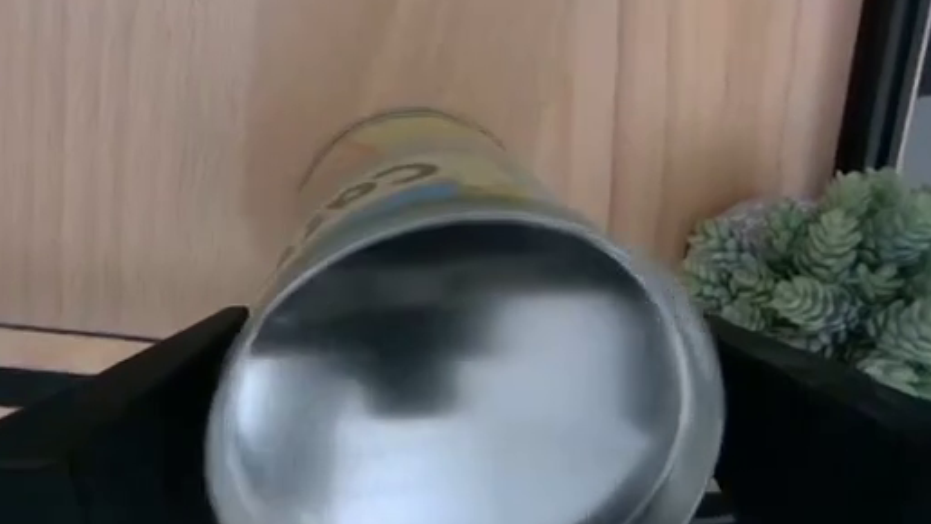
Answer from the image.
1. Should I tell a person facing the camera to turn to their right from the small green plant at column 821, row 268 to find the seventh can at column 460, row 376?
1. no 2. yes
2
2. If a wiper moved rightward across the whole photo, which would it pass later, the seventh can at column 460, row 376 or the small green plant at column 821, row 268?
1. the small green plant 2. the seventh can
1
